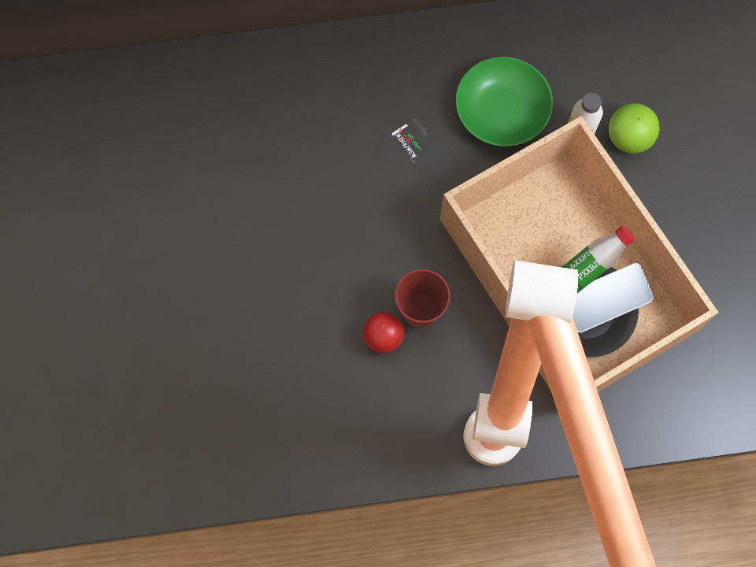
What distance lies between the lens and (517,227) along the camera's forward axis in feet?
6.578

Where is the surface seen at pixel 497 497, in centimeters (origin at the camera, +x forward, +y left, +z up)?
(271.0, -26.9, -48.1)

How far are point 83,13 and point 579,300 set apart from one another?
3.203ft

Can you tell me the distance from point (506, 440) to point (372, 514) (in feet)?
3.372

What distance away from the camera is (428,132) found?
2054 millimetres

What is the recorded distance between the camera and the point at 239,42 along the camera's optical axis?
6.894 feet

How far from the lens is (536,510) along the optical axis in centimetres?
270.2

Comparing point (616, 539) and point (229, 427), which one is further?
point (229, 427)

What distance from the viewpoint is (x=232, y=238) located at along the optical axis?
6.569ft

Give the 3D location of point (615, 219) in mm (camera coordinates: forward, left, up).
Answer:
(2008, -396, 107)

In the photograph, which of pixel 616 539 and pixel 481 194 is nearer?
pixel 616 539

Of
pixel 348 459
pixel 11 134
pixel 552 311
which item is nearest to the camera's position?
pixel 552 311

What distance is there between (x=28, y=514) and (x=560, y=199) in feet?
3.270

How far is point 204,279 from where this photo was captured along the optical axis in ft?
6.503

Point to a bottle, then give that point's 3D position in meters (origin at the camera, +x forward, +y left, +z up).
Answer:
(599, 256), at (1.842, -0.339, 0.042)

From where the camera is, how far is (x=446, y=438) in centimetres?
191.1

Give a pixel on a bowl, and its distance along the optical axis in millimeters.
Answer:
[504,101], 2067 millimeters

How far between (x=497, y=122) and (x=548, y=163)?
11.3 cm

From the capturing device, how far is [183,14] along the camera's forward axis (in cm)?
212.1
